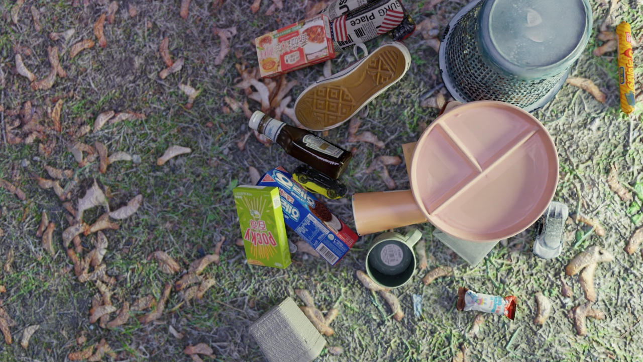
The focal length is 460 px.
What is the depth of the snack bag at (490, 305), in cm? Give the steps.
Edge pixels: (457, 298), (516, 308)
Physical size ≈ 10.5 cm
Size in the image = sqrt((516 - 457)^2 + (308 - 298)^2) = 60 px
Depth = focal length * physical size / size in the image = 460 * 10.5 / 60 = 80.5 cm
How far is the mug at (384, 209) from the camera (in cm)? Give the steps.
Edge pixels: (353, 219), (418, 207)
Physical size ≈ 11.7 cm
Size in the image = sqrt((418 - 353)^2 + (219 - 207)^2) = 66 px
Depth = focal length * physical size / size in the image = 460 * 11.7 / 66 = 81.5 cm
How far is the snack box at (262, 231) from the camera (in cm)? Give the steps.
Edge pixels: (254, 185), (269, 266)
Physical size ≈ 15.2 cm
Size in the image = sqrt((269 - 254)^2 + (266 - 185)^2) = 82 px
Depth = focal length * physical size / size in the image = 460 * 15.2 / 82 = 85.3 cm
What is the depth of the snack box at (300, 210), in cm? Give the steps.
Edge pixels: (262, 175), (346, 252)
Physical size ≈ 21.0 cm
Size in the image = sqrt((346 - 262)^2 + (252 - 175)^2) = 114 px
Depth = focal length * physical size / size in the image = 460 * 21.0 / 114 = 84.7 cm
